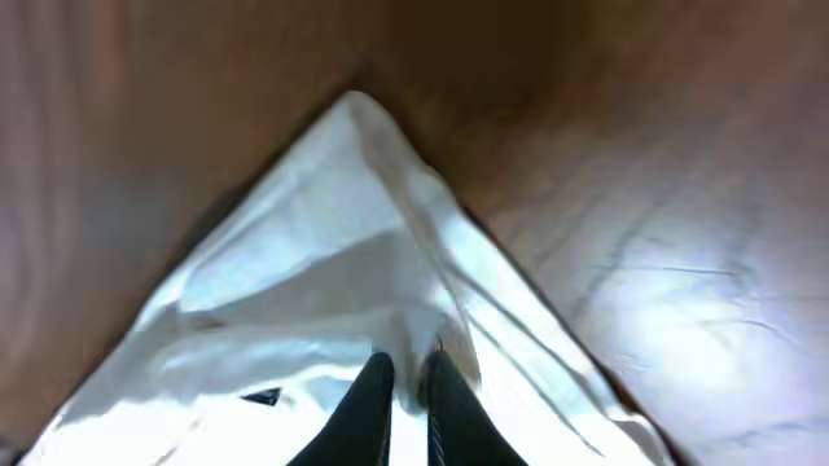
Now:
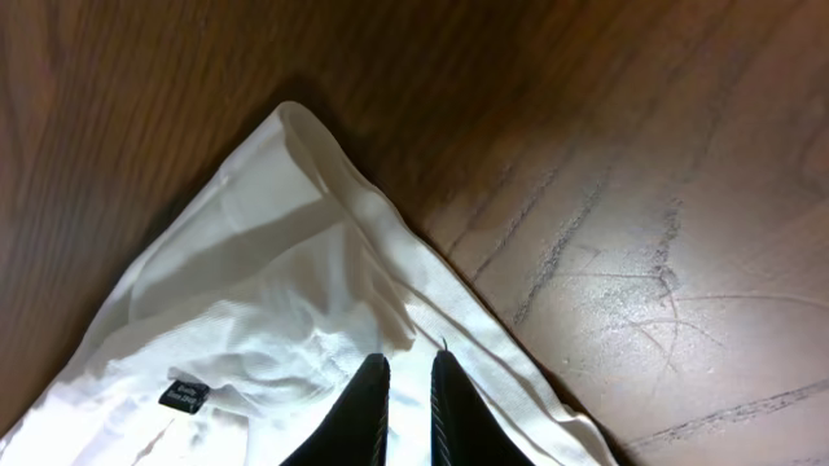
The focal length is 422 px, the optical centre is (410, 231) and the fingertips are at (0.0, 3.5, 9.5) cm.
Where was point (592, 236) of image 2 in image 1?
[663, 228]
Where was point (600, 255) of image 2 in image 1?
[671, 248]
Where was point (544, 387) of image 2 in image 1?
[599, 384]
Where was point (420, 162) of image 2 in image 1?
[479, 148]
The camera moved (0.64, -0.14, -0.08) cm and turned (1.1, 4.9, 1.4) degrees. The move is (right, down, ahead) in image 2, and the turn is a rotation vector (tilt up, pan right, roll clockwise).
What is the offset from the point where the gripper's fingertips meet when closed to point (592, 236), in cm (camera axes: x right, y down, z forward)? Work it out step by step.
In image 1: (663, 228)
Lens distortion: small
Corrected for the turn = (663, 228) rotated by (-1.1, -4.9, -1.4) degrees = (616, 231)
Parallax in x = 616 - 592 = 24 px
Pixels from centre = 616 - 410 = 206 px
Depth = (focal length * move right - pixels from centre * move ahead) / parallax = (422 * 0.64 - 206 * (-0.08)) / 24 = (270.08 - (-16.48)) / 24 = 286.56 / 24 = 11.9 cm
Right of the camera = (x - centre x) * depth / focal length = (592 - 410) * 11.9 / 422 = 5.1 cm
Down from the camera = (y - centre y) * depth / focal length = (236 - 231) * 11.9 / 422 = 0.1 cm
From the fingertips = (right, down, depth) - fingertips = (5.1, 0.1, 11.9) - (0.0, 3.5, 9.5) = (5.1, -3.4, 2.4) cm
If I closed now, would that point be between the fingertips? no
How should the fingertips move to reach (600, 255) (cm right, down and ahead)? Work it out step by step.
In image 1: (671, 248)
Lens distortion: small, but the shift is too small to rely on once the turn is undone
Depth: about 11.4 cm
Right of the camera = (x - centre x) * depth / focal length = (600 - 410) * 11.4 / 422 = 5.1 cm
Down from the camera = (y - centre y) * depth / focal length = (255 - 231) * 11.4 / 422 = 0.6 cm
From the fingertips = (right, down, depth) - fingertips = (5.1, 0.6, 11.4) - (0.0, 3.5, 9.5) = (5.1, -2.9, 1.9) cm
If I closed now, would that point be between the fingertips? no
